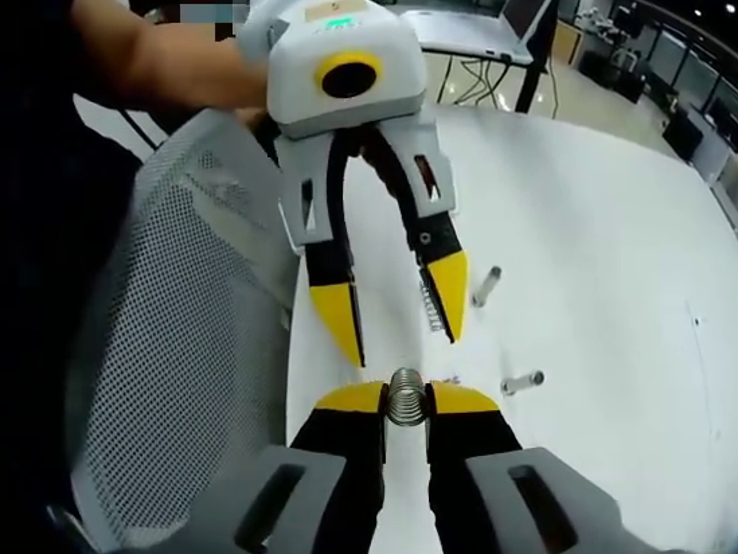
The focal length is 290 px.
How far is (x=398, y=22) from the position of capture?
75 mm

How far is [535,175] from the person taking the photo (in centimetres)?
36.4

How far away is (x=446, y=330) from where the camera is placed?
0.147 meters

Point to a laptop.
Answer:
(494, 16)

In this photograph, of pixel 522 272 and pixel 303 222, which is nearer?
pixel 303 222

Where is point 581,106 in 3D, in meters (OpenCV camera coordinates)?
(2.255, -1.831, 2.019)

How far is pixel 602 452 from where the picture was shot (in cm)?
17.3

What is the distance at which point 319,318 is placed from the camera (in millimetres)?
272

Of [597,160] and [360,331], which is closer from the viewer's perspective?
[360,331]

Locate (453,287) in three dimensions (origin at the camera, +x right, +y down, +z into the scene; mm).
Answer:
(43, 5, 141)

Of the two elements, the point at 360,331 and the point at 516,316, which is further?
the point at 516,316

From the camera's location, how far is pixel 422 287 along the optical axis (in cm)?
27.9

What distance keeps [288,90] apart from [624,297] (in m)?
0.407

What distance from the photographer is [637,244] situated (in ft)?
0.965

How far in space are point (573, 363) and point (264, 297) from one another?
1.091ft

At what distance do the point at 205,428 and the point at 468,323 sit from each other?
0.846 ft

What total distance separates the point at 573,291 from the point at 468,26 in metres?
0.465

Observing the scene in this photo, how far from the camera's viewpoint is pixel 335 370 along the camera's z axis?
0.806 ft
